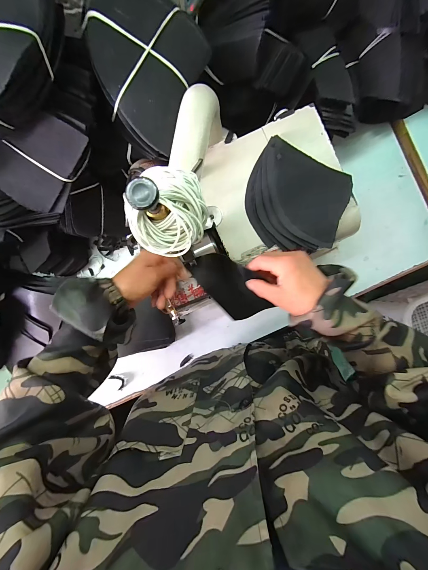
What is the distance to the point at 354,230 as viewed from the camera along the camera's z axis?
15.53 inches

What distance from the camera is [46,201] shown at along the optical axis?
34.1 cm

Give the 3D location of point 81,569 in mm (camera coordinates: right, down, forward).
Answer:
(-98, 210, 175)

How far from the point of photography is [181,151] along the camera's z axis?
0.902 ft

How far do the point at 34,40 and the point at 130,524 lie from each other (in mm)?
446

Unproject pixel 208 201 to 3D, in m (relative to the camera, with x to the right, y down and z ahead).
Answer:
(-0.009, -0.138, 0.388)

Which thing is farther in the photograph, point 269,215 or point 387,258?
point 387,258

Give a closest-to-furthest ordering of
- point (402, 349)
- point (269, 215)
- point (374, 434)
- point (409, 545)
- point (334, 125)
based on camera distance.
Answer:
point (409, 545) < point (374, 434) < point (402, 349) < point (269, 215) < point (334, 125)

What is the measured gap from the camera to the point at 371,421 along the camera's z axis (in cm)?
26.7

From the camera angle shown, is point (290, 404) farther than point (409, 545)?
Yes

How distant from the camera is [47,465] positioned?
0.232 meters

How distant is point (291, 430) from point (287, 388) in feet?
0.195

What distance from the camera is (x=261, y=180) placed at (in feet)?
1.217

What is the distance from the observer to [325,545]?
0.505 ft

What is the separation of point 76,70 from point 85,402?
397mm

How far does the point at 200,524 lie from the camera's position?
0.179 meters

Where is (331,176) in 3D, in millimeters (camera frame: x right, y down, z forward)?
(179, -166, 363)

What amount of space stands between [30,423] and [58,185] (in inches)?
11.74

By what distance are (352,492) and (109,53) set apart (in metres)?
0.485

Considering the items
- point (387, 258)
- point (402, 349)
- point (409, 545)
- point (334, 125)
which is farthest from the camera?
point (387, 258)

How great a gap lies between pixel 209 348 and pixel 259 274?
0.273 m

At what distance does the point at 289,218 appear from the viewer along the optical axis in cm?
36.2

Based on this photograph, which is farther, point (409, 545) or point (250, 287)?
point (250, 287)
